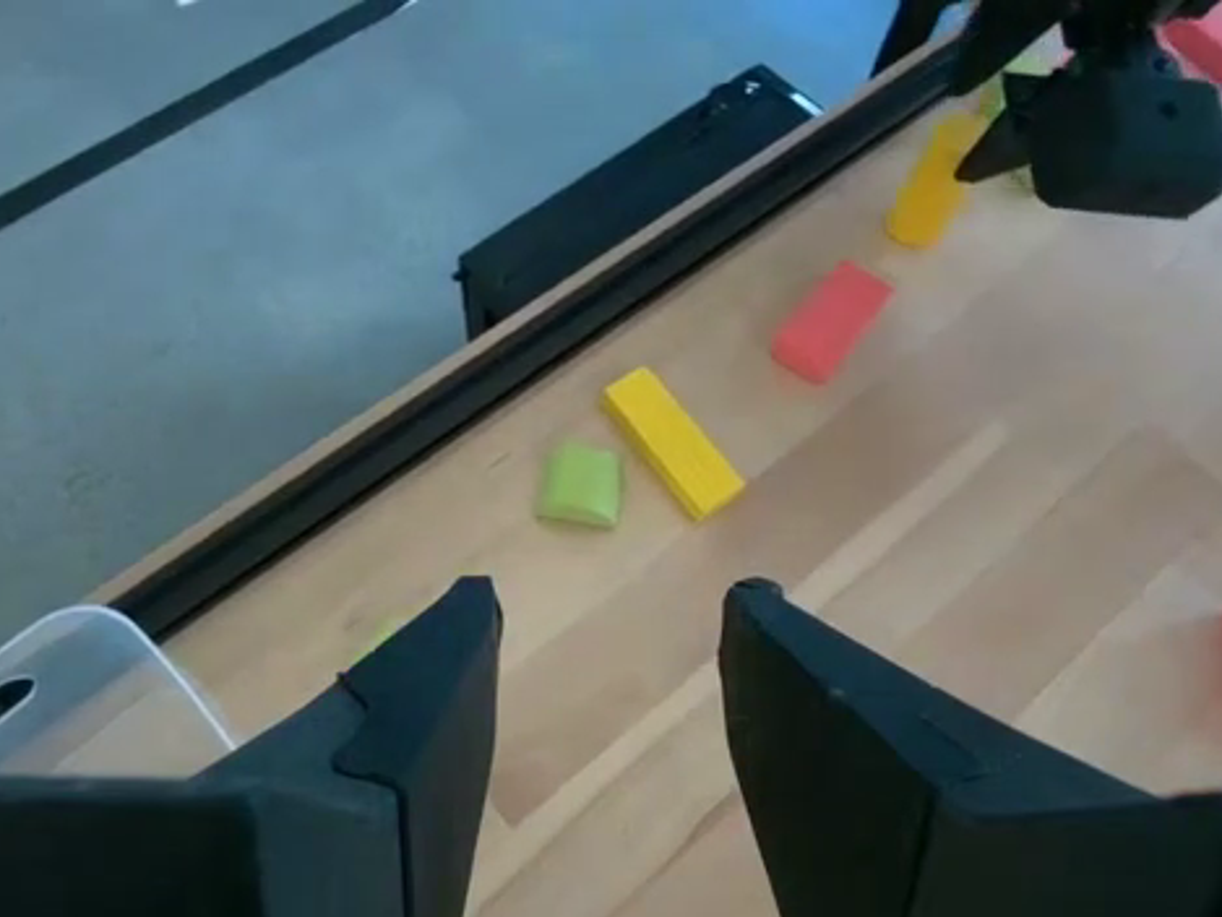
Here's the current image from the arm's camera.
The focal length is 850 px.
Along its longest axis, the yellow block at pixel (691, 467) measures 7 cm.
The estimated width of the yellow block at pixel (691, 467) is 3 cm.
The estimated width of the red block at pixel (824, 326) is 3 cm.
